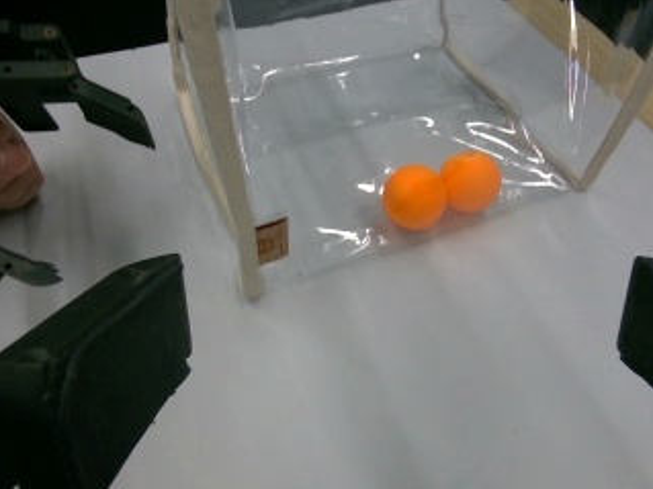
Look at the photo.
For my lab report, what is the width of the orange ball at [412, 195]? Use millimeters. 37 mm.
